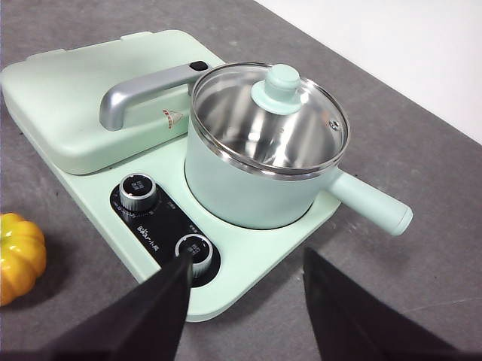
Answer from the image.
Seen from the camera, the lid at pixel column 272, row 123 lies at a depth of 32.4 centimetres.
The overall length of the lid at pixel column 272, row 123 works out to 14.9 centimetres.
